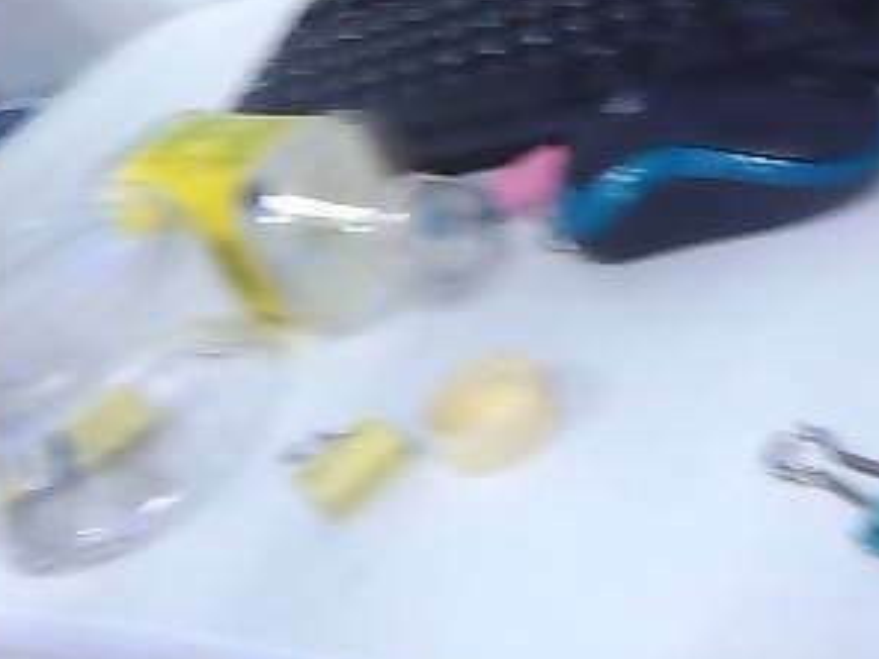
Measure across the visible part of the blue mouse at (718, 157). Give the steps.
Actual span: about 4.2 cm
Edges: (702, 82), (735, 232)
Apparent span = sqrt((735 - 702)^2 + (232 - 82)^2) = 154 px
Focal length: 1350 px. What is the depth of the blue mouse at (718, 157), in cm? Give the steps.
Depth = focal length * actual span / apparent span = 1350 * 4.2 / 154 = 36.8 cm
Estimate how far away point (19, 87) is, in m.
1.017
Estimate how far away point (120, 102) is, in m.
0.771
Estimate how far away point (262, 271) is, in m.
0.413
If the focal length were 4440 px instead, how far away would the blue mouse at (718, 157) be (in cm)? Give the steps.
Depth = focal length * actual span / apparent span = 4440 * 4.2 / 154 = 121.1 cm
